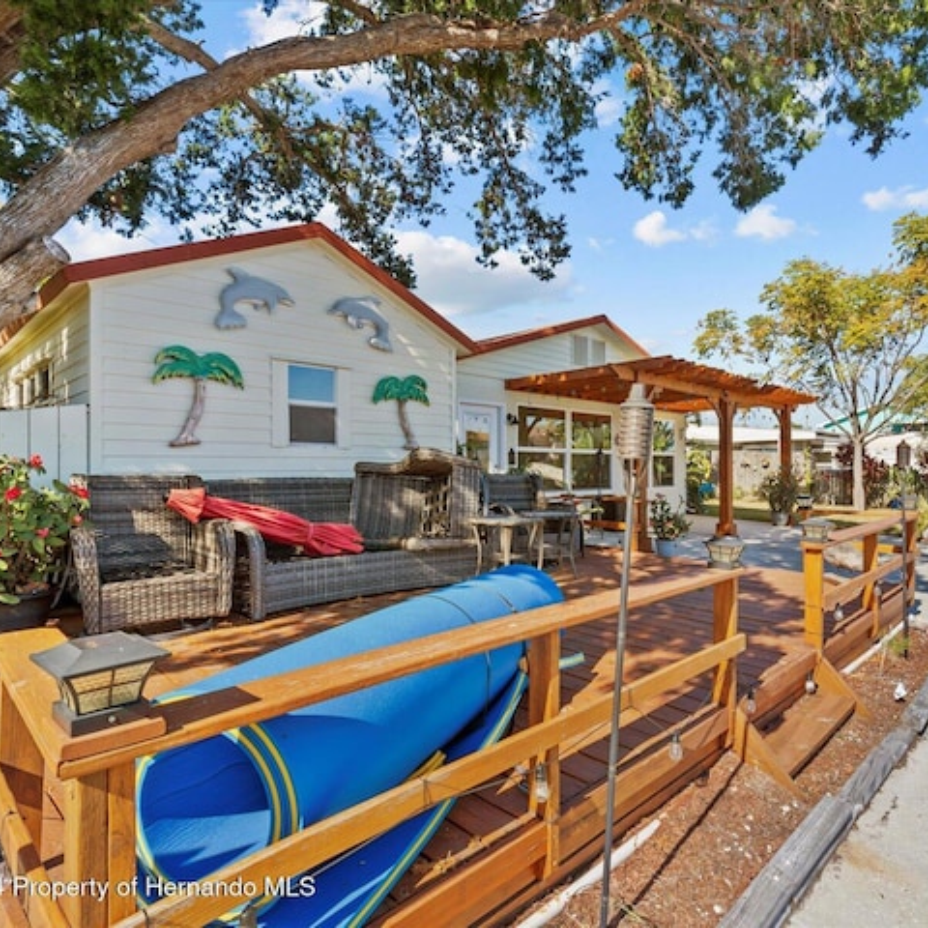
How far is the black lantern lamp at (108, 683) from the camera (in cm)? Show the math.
Endpoints: (56, 701), (169, 654)
Real size ≈ 21.2 cm
Apparent size = √((169 − 56)² + (701 − 654)²) = 122 px
Focal length ≈ 600 px
Distance from the camera = focal length × real size ÷ apparent size = 600 × 21.2 ÷ 122 = 104.3 cm
